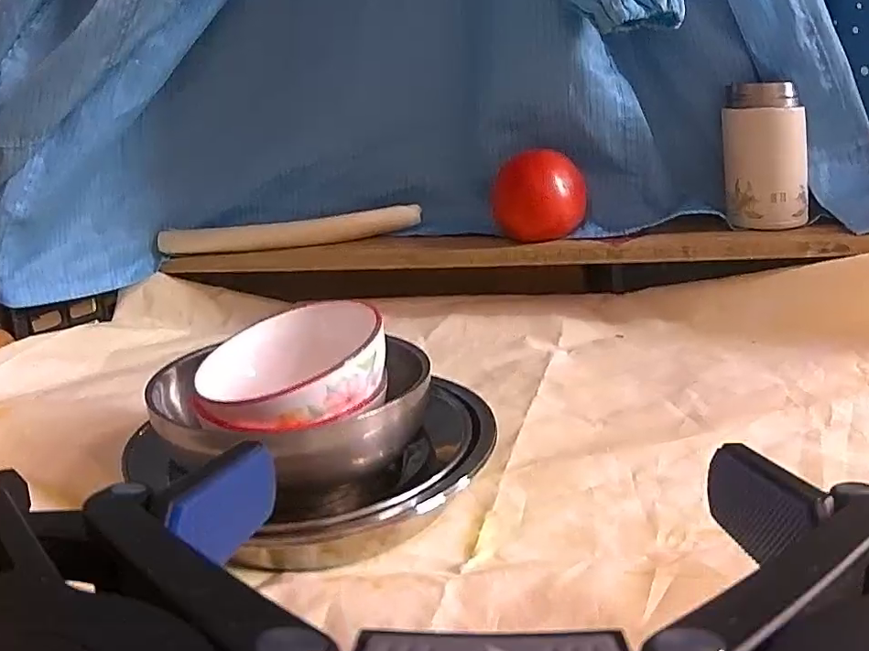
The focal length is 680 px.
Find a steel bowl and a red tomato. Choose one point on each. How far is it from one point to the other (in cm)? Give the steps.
Steel bowl: at (353, 448), depth ≈ 24.6 cm
Red tomato: at (540, 196), depth ≈ 48.4 cm
Offset across the image ≈ 15.2 cm
Depth offset = 48.4 − 24.6 = 23.8 cm
Straight-line distance = √(offset across the image² + depth offset²) = √(15.2² + 23.8²) = 28.2 cm
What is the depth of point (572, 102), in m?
0.507
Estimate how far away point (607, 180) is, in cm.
53.5
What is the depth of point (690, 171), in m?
0.530
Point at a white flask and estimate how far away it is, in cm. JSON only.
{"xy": [765, 125], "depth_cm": 45.7}
